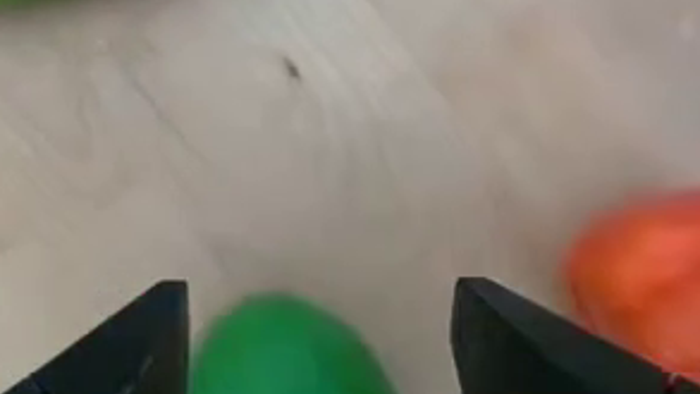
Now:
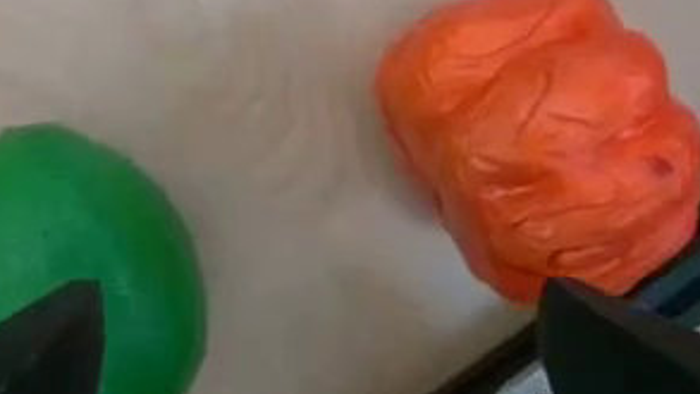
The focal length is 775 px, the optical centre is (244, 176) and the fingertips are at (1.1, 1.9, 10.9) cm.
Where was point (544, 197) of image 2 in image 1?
out of view
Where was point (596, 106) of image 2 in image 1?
out of view
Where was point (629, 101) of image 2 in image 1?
out of view
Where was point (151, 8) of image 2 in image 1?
[361, 190]
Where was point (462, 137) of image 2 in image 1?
[654, 330]
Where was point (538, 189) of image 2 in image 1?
out of view
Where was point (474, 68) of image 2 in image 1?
[662, 267]
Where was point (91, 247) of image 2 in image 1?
out of view
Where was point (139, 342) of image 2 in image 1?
out of view
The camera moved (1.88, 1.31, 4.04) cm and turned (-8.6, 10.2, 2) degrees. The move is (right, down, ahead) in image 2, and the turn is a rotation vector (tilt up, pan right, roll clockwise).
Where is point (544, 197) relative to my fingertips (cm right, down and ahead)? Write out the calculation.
Match in image 1: out of view, so can't triangulate
Depth ≈ 15.6 cm
Right of the camera = (x - centre x) × depth / focal length = (544 - 244) × 15.6 / 775 = 6.0 cm
Down from the camera = (y - centre y) × depth / focal length = (197 - 176) × 15.6 / 775 = 0.4 cm
From the fingertips = (right, down, depth) - fingertips = (6.0, 0.4, 15.6) - (1.1, 1.9, 10.9) = (4.9, -1.5, 4.7) cm
Would closing now pinch that exact spot? no
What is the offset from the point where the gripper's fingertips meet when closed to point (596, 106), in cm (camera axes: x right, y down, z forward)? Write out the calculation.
Match in image 1: out of view, so can't triangulate
Depth ≈ 15.4 cm
Right of the camera = (x - centre x) × depth / focal length = (596 - 244) × 15.4 / 775 = 7.0 cm
Down from the camera = (y - centre y) × depth / focal length = (106 - 176) × 15.4 / 775 = -1.4 cm
From the fingertips = (right, down, depth) - fingertips = (7.0, -1.4, 15.4) - (1.1, 1.9, 10.9) = (5.9, -3.3, 4.5) cm
Would closing now pinch that exact spot? no
